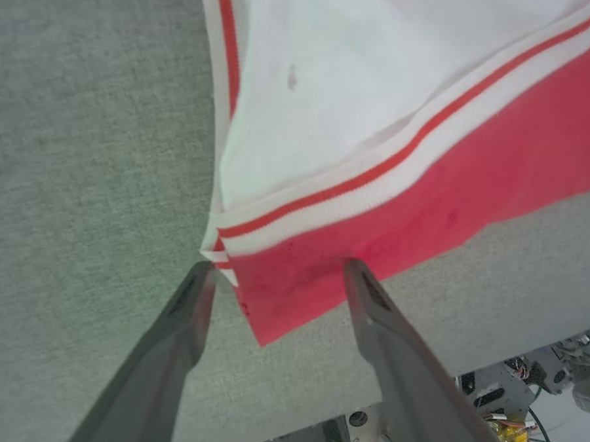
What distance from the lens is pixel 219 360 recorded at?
0.462ft

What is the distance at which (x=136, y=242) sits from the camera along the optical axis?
0.108m

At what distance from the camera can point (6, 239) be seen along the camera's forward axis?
10.2 cm

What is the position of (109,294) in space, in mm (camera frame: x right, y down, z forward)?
(-69, 28, 114)

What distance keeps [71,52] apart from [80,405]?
141 mm

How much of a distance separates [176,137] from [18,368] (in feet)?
0.380

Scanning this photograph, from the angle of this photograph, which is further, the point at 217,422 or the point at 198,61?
the point at 217,422

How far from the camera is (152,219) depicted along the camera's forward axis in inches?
4.19

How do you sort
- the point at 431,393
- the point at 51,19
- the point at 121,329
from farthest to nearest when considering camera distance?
the point at 121,329 > the point at 51,19 > the point at 431,393

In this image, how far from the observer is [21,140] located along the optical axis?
0.093m

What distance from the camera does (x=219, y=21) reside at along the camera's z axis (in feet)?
0.286

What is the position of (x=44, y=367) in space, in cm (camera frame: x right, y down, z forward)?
(-10.2, 5.9, 12.2)

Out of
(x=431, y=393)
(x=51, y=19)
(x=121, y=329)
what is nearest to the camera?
(x=431, y=393)

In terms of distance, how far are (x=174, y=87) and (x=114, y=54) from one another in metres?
0.019

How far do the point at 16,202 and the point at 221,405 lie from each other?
0.123m

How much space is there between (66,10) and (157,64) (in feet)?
0.095

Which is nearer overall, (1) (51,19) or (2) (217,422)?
(1) (51,19)

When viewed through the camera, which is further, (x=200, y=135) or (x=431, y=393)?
(x=200, y=135)

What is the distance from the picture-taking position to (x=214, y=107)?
0.320 feet

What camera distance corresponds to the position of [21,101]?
3.54 inches

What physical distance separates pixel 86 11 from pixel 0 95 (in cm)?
3.7

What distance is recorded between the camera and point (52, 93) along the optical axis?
0.296ft

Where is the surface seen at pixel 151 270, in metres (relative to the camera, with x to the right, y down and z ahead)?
(-0.052, 0.018, 0.113)
